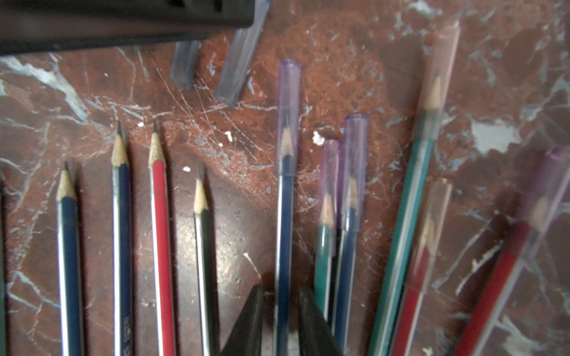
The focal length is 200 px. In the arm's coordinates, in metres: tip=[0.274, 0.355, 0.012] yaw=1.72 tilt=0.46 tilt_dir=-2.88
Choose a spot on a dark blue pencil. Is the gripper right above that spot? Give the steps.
Dark blue pencil: at (284, 240)
Spot straight below the gripper: (280, 293)
Gap right in the picture ≈ 0.002 m
Gap up in the picture ≈ 0.024 m
Picture right, in the arm's axes = (cos(yaw), sin(yaw)) = (cos(1.72), sin(1.72)) = (-0.149, 0.989)
Picture up, in the arm's axes = (-sin(yaw), cos(yaw)) = (-0.989, -0.149)
Move = gap right * picture right + gap up * picture up = 0.002 * (-0.149, 0.989) + 0.024 * (-0.989, -0.149) = (-0.024, -0.002) m
New position = tip + move = (0.274, 0.355) + (-0.024, -0.002) = (0.250, 0.353) m
Distance to move = sqrt((-0.024)^2 + (-0.002)^2) = 0.024 m
Lined up (within 0.02 m)? 0.024 >= 0.02, so no
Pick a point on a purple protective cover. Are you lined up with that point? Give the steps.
Purple protective cover: at (289, 101)
Spot straight below the gripper: (280, 293)
Gap right in the picture ≈ 0.003 m
Gap up in the picture ≈ 0.082 m
Picture right, in the arm's axes = (cos(yaw), sin(yaw)) = (cos(1.72), sin(1.72)) = (-0.149, 0.989)
Picture up, in the arm's axes = (-sin(yaw), cos(yaw)) = (-0.989, -0.149)
Move = gap right * picture right + gap up * picture up = 0.003 * (-0.149, 0.989) + 0.082 * (-0.989, -0.149) = (-0.082, -0.009) m
New position = tip + move = (0.274, 0.355) + (-0.082, -0.009) = (0.192, 0.346) m
Distance to move = sqrt((-0.082)^2 + (-0.009)^2) = 0.082 m
Lined up (within 0.02 m)? 0.082 >= 0.02, so no
